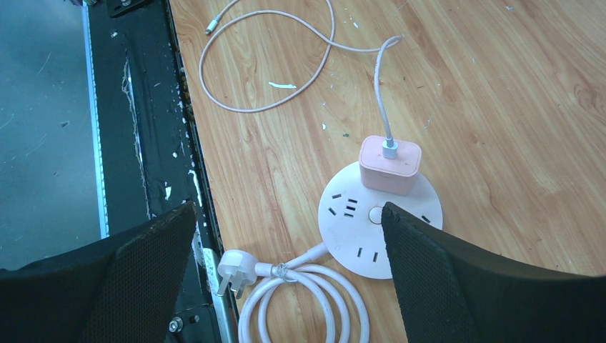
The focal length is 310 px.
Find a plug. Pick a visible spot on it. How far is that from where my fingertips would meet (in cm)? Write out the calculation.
Where the fingertips would meet: at (287, 210), depth ≈ 14.9 cm
Plug: at (390, 163), depth ≈ 21.8 cm
Ahead = object depth - fingertip depth = 21.8 - 14.9 = 6.9 cm
Right of the fingertips ≈ 7.0 cm
Down from the fingertips ≈ -2.4 cm
Distance = sqrt(ahead^2 + right^2 + down^2) = sqrt(6.9^2 + 7.0^2 + (-2.4)^2) = 10.1 cm
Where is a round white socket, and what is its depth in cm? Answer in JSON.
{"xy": [352, 204], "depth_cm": 26.1}
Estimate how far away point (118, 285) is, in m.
0.085
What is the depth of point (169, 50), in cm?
40.1
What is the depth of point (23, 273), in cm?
6.2
